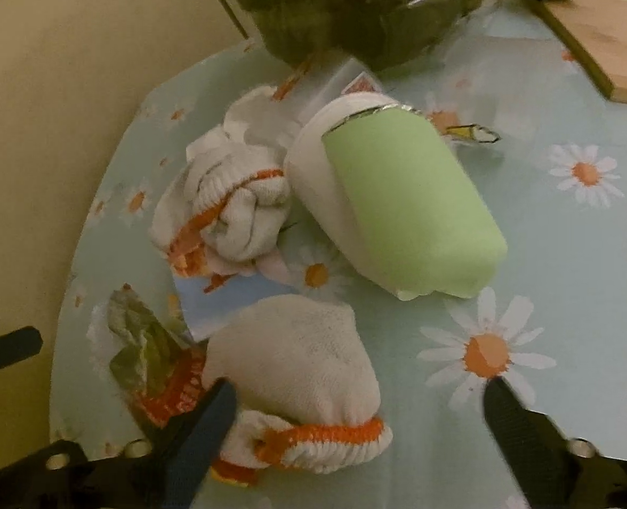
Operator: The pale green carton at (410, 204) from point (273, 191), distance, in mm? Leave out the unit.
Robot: 72
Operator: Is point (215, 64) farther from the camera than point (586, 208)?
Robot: Yes
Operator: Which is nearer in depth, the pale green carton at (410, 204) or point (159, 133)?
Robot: pale green carton at (410, 204)
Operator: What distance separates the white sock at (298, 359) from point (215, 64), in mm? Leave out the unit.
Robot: 444
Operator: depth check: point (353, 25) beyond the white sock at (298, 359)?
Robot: Yes
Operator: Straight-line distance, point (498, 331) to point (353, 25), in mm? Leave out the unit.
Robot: 210
